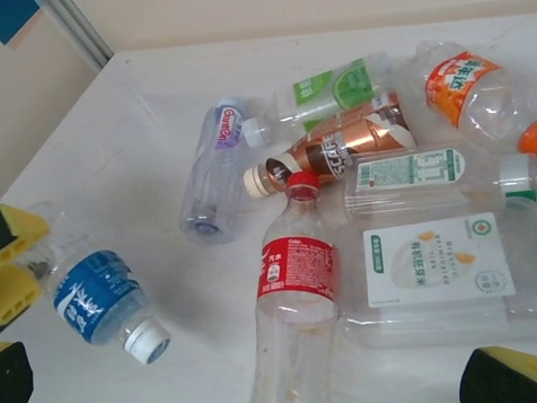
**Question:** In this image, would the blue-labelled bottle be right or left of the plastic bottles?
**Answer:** Left.

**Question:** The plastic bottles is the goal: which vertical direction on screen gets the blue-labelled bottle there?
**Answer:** Up.

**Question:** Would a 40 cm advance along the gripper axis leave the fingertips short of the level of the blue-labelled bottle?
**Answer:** No.

